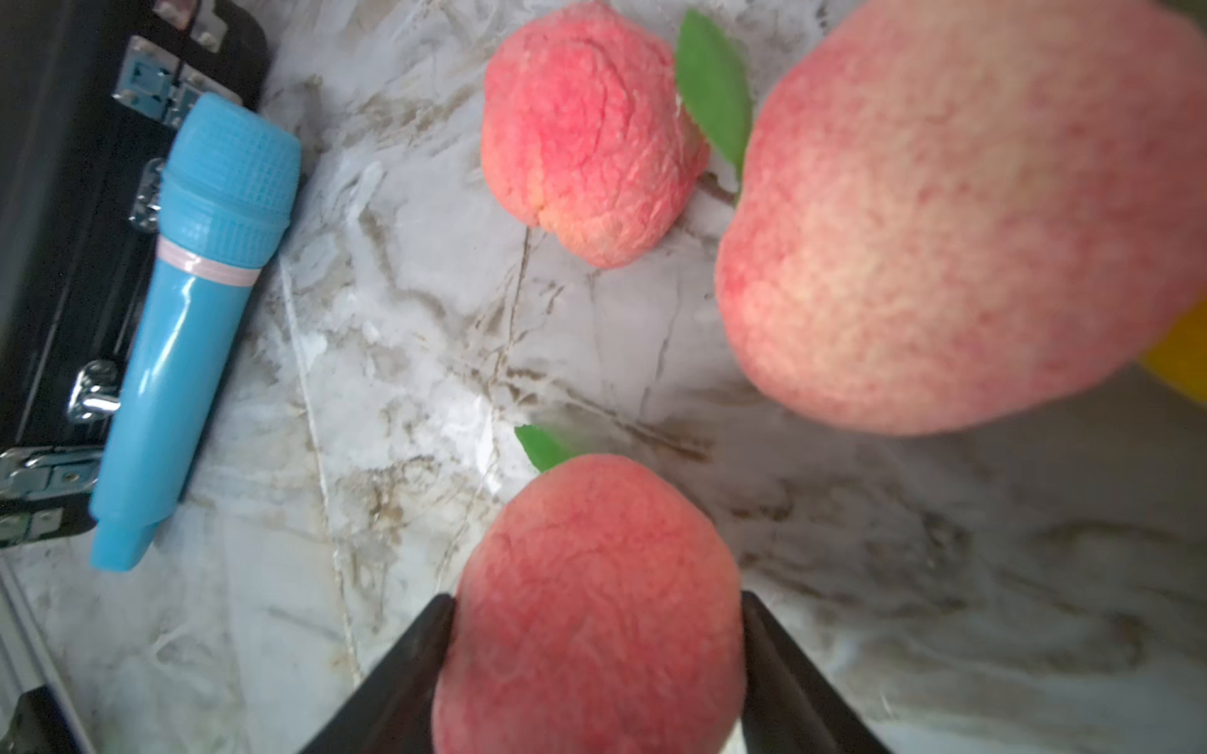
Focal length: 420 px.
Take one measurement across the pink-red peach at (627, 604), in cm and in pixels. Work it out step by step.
Actual size ≈ 5.2 cm
Edges: (457, 604), (739, 604)
Apparent size = 739 − 457 = 282 px
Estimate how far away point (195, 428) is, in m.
0.220
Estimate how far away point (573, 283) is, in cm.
15.2
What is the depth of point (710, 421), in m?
0.131
